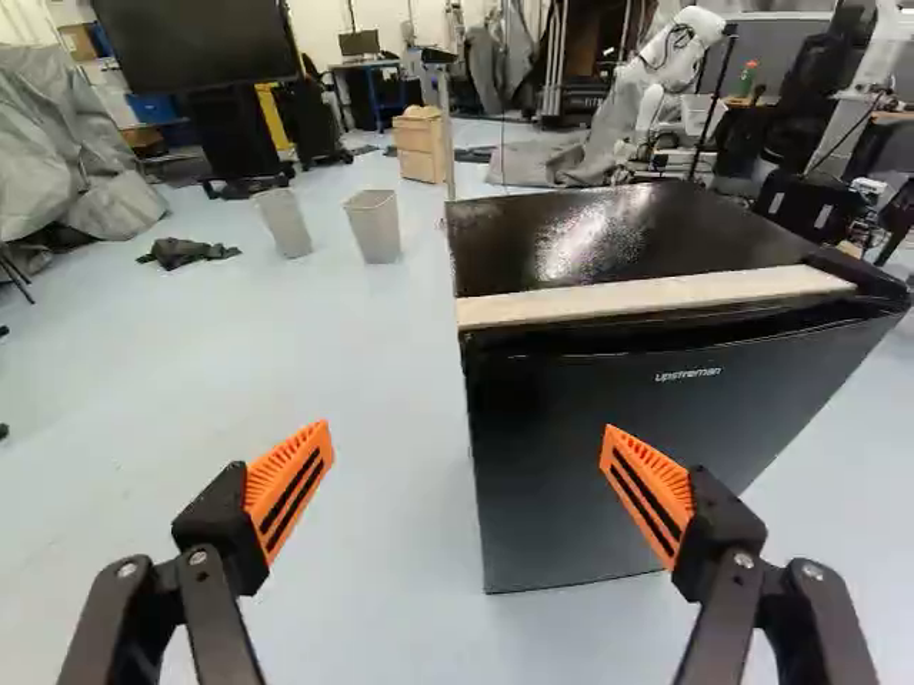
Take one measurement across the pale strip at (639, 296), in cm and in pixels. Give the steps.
Real span ~ 42.5 cm
Endpoints: (455, 314), (841, 278)
Span in pixels = sqrt((841 - 455)**2 + (314 - 278)**2) = 388 px
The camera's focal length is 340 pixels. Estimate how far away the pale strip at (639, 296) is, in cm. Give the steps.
Depth = focal length * real span / span in pixels = 340 * 42.5 / 388 = 37.2 cm
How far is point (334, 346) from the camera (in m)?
1.579
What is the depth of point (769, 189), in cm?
134.3
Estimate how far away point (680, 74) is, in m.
1.911
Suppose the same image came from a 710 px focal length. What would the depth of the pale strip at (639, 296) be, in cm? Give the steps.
Depth = focal length * real span / span in pixels = 710 * 42.5 / 388 = 77.8 cm
